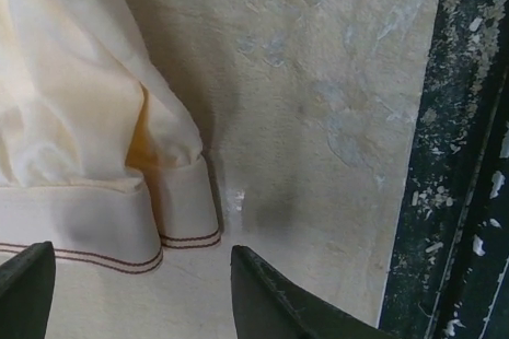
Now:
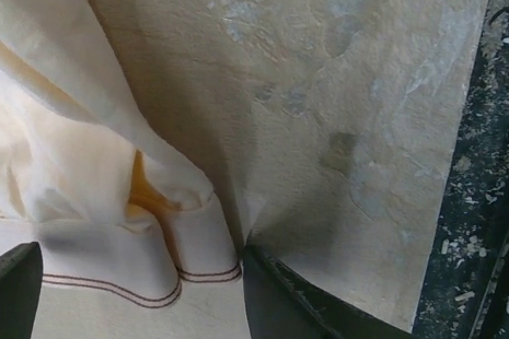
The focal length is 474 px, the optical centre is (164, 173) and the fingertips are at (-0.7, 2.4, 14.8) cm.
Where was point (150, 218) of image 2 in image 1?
[141, 179]
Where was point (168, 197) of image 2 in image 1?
[163, 153]
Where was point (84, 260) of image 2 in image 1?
[71, 229]
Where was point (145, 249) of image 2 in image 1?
[132, 213]
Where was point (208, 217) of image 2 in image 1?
[194, 175]
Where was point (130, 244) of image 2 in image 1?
[119, 209]
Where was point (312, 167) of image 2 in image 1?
[292, 116]
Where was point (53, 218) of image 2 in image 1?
[40, 183]
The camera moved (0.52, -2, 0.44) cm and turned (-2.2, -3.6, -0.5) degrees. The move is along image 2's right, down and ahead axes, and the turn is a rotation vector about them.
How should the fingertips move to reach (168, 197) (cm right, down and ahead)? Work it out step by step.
In image 1: (163, 153)
Lens distortion: small
Corrected for the turn = (163, 153) rotated by (2.2, 3.6, 0.5) degrees = (193, 135)
Disparity in y = 135 - 197 = -62 px
Pixels from centre = 135 - 173 = -38 px
Depth = (focal length * move down - pixels from centre * move ahead) / disparity = (474 * (-2) - (-38) * 0.44) / (-62) = (-948 - (-16.72)) / (-62) = -931.28 / (-62) = 15.0 cm
Right of the camera = (x - centre x) * depth / focal length = (168 - 164) * 15.0 / 474 = 0.1 cm
Down from the camera = (y - centre y) * depth / focal length = (197 - 173) * 15.0 / 474 = 0.8 cm
Offset = (right, down, depth) - fingertips = (0.1, 0.8, 15.0) - (-0.7, 2.4, 14.8) = (0.8, -1.6, 0.2) cm
Between the fingers? maybe
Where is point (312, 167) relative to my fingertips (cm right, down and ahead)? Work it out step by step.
In image 1: (292, 116)
Lens distortion: small
Corrected for the turn = (292, 116) rotated by (2.2, 3.6, 0.5) degrees = (326, 97)
Disparity in y = 97 - 167 = -70 px
Pixels from centre = 97 - 173 = -76 px
Depth = (focal length * move down - pixels from centre * move ahead) / disparity = (474 * (-2) - (-76) * 0.44) / (-70) = (-948 - (-33.44)) / (-70) = -914.56 / (-70) = 13.1 cm
Right of the camera = (x - centre x) * depth / focal length = (312 - 164) * 13.1 / 474 = 4.1 cm
Down from the camera = (y - centre y) * depth / focal length = (167 - 173) * 13.1 / 474 = -0.2 cm
Offset = (right, down, depth) - fingertips = (4.1, -0.2, 13.1) - (-0.7, 2.4, 14.8) = (4.8, -2.6, -1.7) cm
Between the fingers? no
